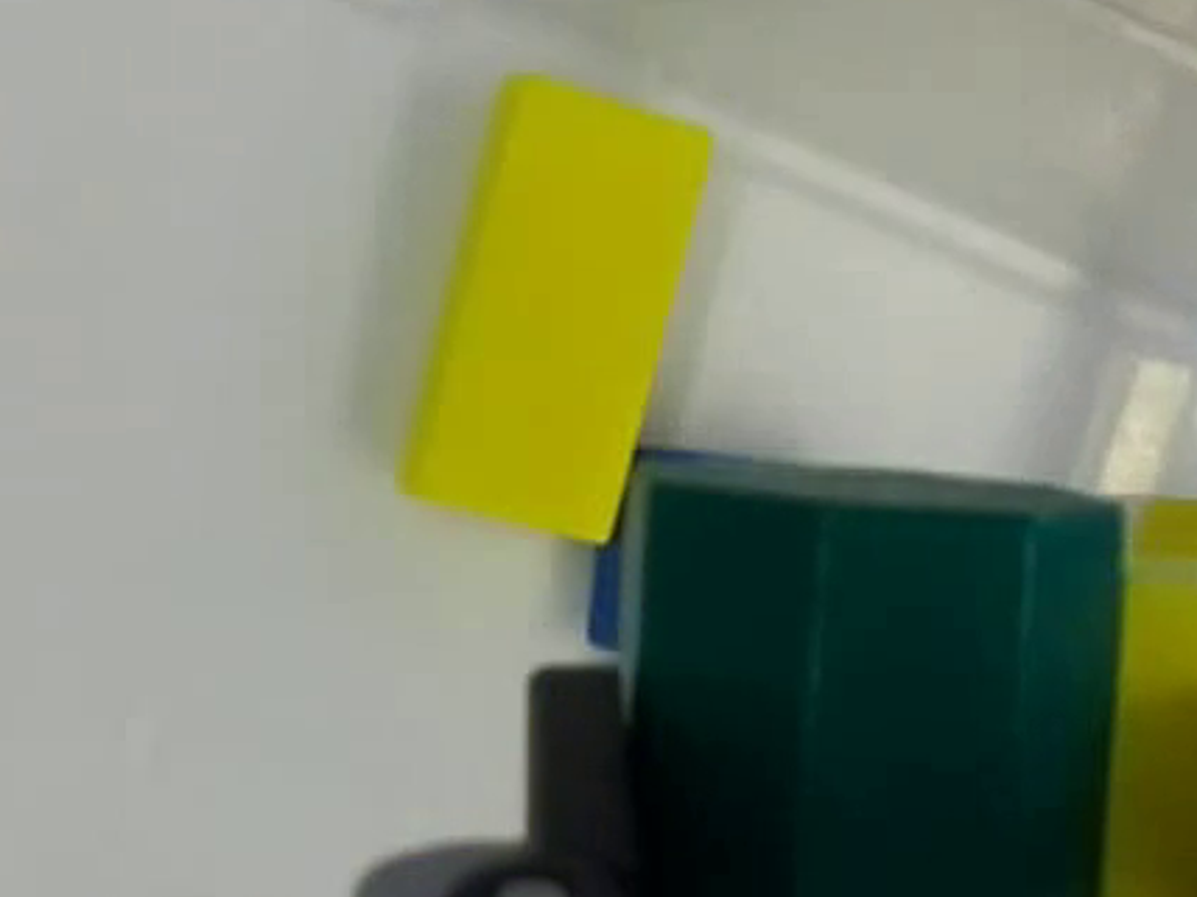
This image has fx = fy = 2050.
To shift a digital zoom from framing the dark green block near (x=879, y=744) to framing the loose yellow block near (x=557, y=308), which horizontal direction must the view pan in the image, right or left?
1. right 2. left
2
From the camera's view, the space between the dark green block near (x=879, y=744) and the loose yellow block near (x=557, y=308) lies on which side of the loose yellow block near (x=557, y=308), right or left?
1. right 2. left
1
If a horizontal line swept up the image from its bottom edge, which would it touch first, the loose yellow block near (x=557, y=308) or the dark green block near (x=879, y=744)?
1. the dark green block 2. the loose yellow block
1
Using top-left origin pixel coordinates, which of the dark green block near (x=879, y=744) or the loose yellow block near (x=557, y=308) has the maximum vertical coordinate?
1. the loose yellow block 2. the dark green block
2
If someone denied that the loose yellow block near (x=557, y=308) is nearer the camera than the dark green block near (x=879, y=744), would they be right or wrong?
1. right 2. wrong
1
